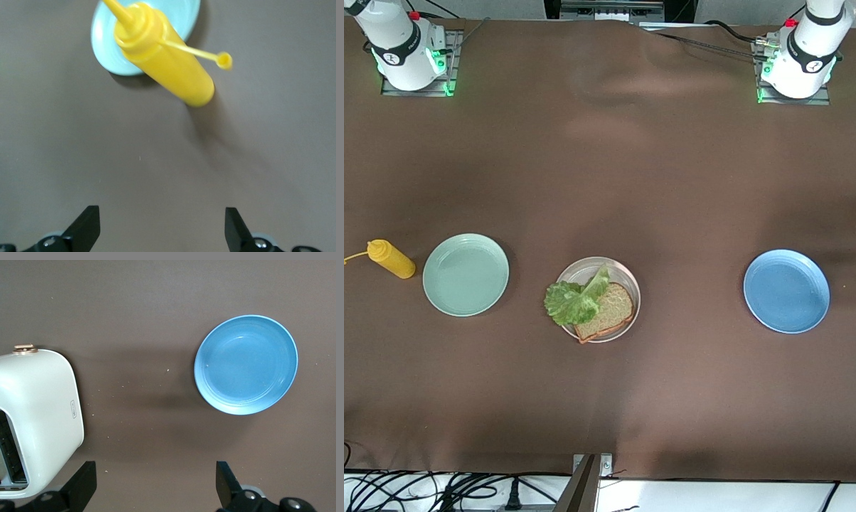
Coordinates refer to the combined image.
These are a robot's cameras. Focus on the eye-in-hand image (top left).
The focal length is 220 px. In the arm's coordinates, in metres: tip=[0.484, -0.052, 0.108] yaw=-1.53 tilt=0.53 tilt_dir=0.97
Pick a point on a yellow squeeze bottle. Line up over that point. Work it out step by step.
Yellow squeeze bottle: at (164, 58)
Where the gripper would land: (207, 197)
Error right in the image ~ 0.006 m (as if seen from straight overhead; perspective puts the point's pixel left of the landing spot)
Error up in the image ~ 0.122 m
Image right, in the arm's axes = (cos(yaw), sin(yaw)) = (cos(-1.53), sin(-1.53)) = (0.041, -0.999)
Image up, in the arm's axes = (-sin(yaw), cos(yaw)) = (0.999, 0.041)
Move = error right * image right + error up * image up = 0.006 * (0.041, -0.999) + 0.122 * (0.999, 0.041) = (0.122, -0.001) m
New position = tip + move = (0.484, -0.052) + (0.122, -0.001) = (0.606, -0.053) m
Length of the move = sqrt(0.122**2 + (-0.001)**2) = 0.122 m
Lined up before the move (within 0.02 m)? 0.122 >= 0.02, so no
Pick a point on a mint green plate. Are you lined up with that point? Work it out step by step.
Mint green plate: at (188, 17)
Where the gripper would land: (207, 197)
Error right in the image ~ -0.014 m
Error up in the image ~ 0.250 m
Image right, in the arm's axes = (cos(yaw), sin(yaw)) = (cos(-1.53), sin(-1.53)) = (0.041, -0.999)
Image up, in the arm's axes = (-sin(yaw), cos(yaw)) = (0.999, 0.041)
Move = error right * image right + error up * image up = -0.014 * (0.041, -0.999) + 0.250 * (0.999, 0.041) = (0.249, 0.024) m
New position = tip + move = (0.484, -0.052) + (0.249, 0.024) = (0.733, -0.028) m
Length of the move = sqrt(0.249**2 + 0.024**2) = 0.250 m
Lined up (within 0.02 m)? 0.250 >= 0.02, so no
